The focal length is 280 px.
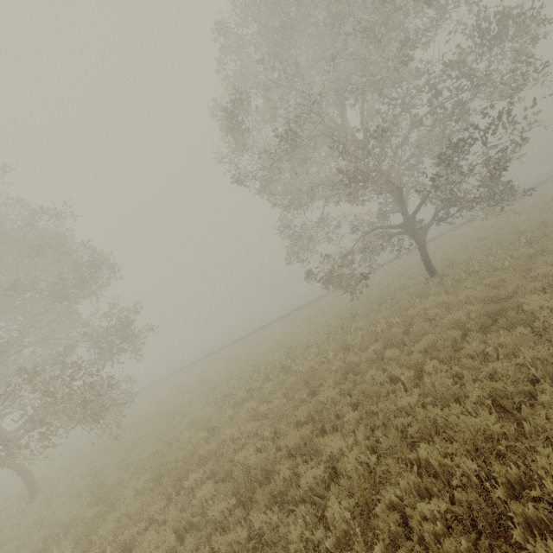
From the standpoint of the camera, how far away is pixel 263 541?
14.8 feet

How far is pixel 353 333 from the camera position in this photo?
11.6 m

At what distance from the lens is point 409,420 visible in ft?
17.9

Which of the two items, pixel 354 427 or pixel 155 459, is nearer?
pixel 354 427

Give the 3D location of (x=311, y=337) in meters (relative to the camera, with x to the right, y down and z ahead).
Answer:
(1.90, 3.30, 14.98)

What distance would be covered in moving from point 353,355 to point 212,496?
6032 millimetres

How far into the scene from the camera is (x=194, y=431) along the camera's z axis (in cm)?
1086

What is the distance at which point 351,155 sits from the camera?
10977 mm

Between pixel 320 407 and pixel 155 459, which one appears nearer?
pixel 320 407

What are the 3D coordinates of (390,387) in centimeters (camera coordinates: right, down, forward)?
(287, 281, 700)

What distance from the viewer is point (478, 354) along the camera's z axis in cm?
651

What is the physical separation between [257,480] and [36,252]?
12.9 m

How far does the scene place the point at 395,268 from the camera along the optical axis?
2664 cm

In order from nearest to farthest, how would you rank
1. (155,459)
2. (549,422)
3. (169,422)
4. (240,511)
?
(549,422)
(240,511)
(155,459)
(169,422)

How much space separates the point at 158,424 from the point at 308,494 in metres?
10.8

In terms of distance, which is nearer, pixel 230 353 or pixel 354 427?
pixel 354 427

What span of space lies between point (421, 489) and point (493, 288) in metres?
8.25

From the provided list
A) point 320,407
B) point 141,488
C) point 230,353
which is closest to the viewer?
point 320,407

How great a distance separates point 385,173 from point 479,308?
30.6 feet

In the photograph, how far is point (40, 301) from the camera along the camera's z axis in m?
13.7

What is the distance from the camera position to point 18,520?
10.6 metres

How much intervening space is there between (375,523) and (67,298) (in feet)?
51.8

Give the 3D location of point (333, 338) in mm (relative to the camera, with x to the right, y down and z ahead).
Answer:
(2523, 2755, 12328)
